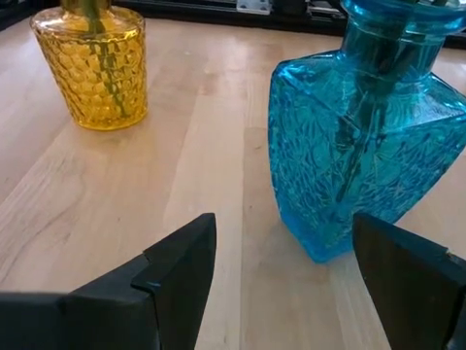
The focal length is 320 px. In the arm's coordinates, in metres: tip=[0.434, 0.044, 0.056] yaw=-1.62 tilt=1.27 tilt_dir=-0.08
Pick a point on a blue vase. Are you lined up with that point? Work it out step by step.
Blue vase: pixel (370, 146)
Going straight down, the gripper lands at: (267, 323)
Error right in the image ≈ 0.024 m
Error up in the image ≈ 0.011 m
Image right, in the arm's axes = (cos(yaw), sin(yaw)) = (cos(-1.62), sin(-1.62)) = (-0.049, -0.999)
Image up, in the arm's axes = (-sin(yaw), cos(yaw)) = (0.999, -0.049)
Move = error right × image right + error up × image up = 0.024 × (-0.049, -0.999) + 0.011 × (0.999, -0.049) = (0.010, -0.025) m
Target = tip + move = (0.434, 0.044) + (0.010, -0.025) = (0.444, 0.019) m
Distance to move = √(0.010² + (-0.025)²) = 0.027 m
Lined up (within 0.02 m)? 0.027 ≥ 0.02, so no
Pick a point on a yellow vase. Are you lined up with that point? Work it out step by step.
Yellow vase: pixel (94, 63)
Going straight down, the gripper lands at: (267, 323)
Error right in the image ≈ -0.123 m
Error up in the image ≈ 0.144 m
Image right, in the arm's axes = (cos(yaw), sin(yaw)) = (cos(-1.62), sin(-1.62)) = (-0.049, -0.999)
Image up, in the arm's axes = (-sin(yaw), cos(yaw)) = (0.999, -0.049)
Move = error right × image right + error up × image up = -0.123 × (-0.049, -0.999) + 0.144 × (0.999, -0.049) = (0.150, 0.116) m
Target = tip + move = (0.434, 0.044) + (0.150, 0.116) = (0.584, 0.160) m
Distance to move = √(0.150² + 0.116²) = 0.190 m
Lined up (within 0.02 m)? 0.190 ≥ 0.02, so no
